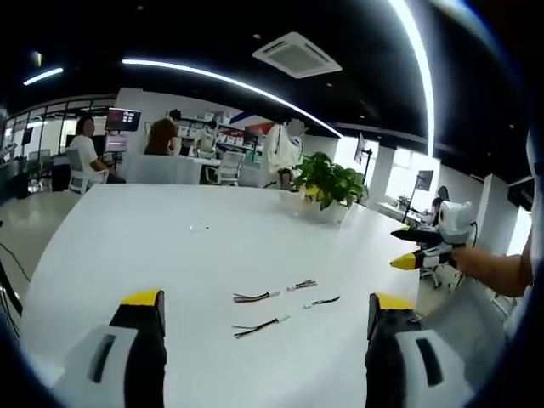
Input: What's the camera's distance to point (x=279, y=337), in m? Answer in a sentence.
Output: It's roughly 0.22 m from the lens.
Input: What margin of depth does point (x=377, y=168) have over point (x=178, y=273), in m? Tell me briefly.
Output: 4.54 m behind.
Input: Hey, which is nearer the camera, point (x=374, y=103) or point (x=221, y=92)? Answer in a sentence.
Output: It looks like point (x=374, y=103) is nearer.
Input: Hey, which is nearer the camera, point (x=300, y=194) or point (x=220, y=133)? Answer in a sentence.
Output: Point (x=300, y=194) is nearer.
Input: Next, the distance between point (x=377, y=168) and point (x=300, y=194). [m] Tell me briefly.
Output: Straight line: 5.26 m.
